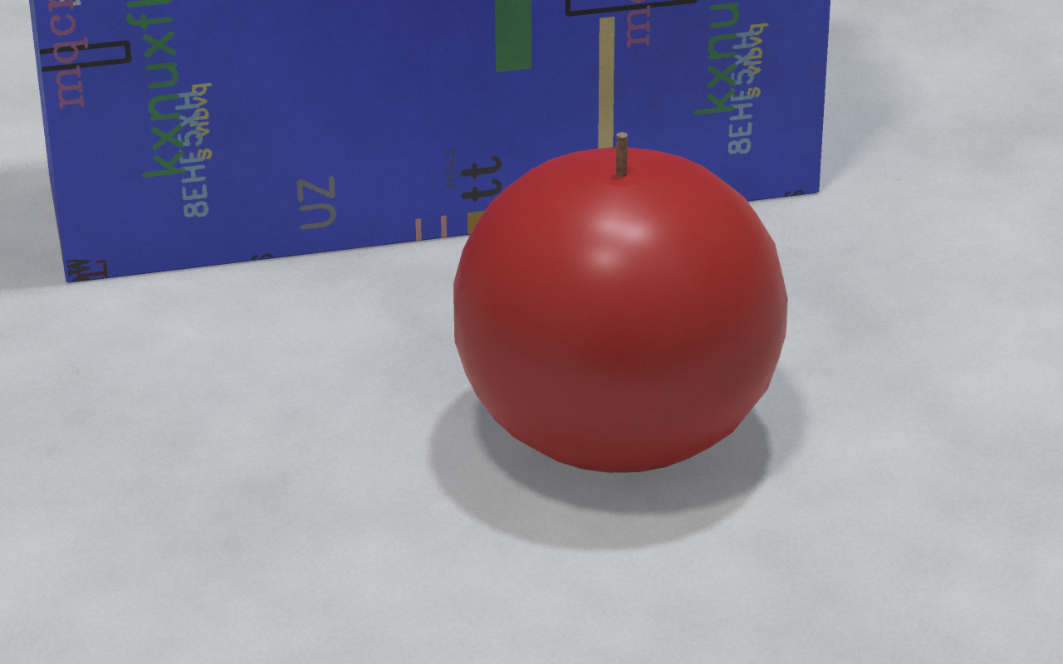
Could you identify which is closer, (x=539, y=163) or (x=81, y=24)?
(x=81, y=24)

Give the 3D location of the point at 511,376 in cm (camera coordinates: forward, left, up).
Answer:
(61.1, 0.5, -1.0)

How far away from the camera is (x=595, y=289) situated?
598 millimetres

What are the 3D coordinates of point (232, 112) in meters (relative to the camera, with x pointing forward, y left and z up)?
(0.699, 0.077, 0.057)

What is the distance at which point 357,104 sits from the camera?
2.316 feet

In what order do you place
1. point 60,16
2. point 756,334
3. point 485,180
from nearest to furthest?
1. point 756,334
2. point 60,16
3. point 485,180

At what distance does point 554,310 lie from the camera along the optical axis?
60.1 cm

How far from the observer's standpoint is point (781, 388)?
672mm

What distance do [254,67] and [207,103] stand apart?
0.61 inches

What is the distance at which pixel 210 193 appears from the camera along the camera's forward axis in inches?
27.97

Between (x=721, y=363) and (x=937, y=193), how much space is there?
0.169 metres

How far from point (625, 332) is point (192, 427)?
4.82 inches

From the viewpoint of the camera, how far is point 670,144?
73.4 cm

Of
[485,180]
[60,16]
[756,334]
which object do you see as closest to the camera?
[756,334]

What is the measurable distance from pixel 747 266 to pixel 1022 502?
0.088 metres

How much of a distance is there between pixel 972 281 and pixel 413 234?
14.9 cm

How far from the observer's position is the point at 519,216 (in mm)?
614

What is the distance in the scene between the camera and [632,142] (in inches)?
28.77

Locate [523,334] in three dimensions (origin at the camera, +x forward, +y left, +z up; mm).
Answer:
(605, 2, -1)

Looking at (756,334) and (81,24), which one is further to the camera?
(81,24)

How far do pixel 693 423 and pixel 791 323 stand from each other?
3.70 inches

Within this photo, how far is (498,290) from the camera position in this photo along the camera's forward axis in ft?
1.999
